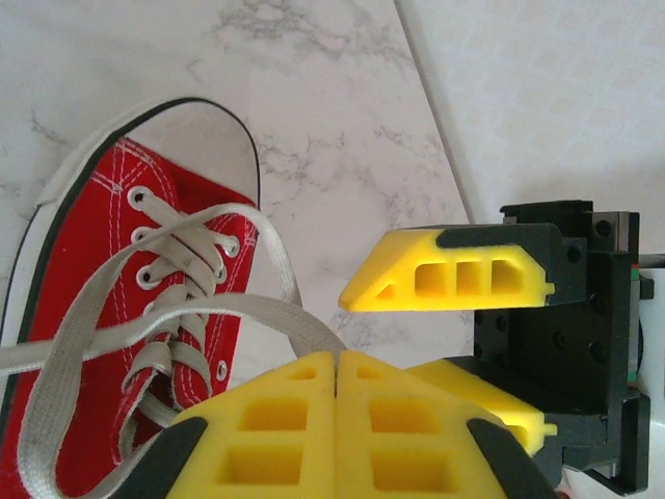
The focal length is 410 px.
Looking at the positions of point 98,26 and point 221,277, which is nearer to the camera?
point 221,277

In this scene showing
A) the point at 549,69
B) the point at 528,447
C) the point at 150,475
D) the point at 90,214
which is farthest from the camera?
the point at 549,69

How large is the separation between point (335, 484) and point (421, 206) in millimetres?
435

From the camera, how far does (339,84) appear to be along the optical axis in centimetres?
38.9

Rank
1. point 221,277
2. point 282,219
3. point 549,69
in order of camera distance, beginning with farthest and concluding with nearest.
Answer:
1. point 549,69
2. point 282,219
3. point 221,277

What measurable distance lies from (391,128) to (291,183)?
20.9cm

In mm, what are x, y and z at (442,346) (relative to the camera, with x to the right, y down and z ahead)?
(114, 101, 416)

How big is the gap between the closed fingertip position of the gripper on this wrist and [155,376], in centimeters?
6.1

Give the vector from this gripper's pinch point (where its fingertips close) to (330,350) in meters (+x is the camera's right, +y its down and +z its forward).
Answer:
(-0.001, -0.005, 0.004)

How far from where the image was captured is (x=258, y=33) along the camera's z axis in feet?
1.013

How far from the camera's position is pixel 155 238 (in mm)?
155

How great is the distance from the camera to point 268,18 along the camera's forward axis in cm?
32.6

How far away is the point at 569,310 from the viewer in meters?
0.141

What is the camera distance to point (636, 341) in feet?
0.458

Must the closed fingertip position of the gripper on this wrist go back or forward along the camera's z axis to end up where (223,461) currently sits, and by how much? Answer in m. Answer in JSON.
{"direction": "back", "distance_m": 0.038}

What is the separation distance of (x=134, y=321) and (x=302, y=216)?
0.175 m

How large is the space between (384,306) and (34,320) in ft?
0.371

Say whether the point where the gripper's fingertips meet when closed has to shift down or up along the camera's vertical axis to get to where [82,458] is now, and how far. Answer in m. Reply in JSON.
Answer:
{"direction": "down", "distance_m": 0.033}

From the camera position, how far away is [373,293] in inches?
5.09

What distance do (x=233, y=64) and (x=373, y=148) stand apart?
175mm

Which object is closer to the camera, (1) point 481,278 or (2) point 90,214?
(1) point 481,278

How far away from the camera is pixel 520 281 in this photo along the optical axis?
0.414 ft

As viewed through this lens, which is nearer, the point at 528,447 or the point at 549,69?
the point at 528,447

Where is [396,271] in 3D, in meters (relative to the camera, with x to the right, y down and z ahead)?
(0.021, 0.008, 0.129)

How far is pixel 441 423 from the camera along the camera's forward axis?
0.064 metres

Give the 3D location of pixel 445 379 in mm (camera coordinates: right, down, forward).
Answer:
(42, 49, 151)

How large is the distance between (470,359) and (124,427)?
138 millimetres
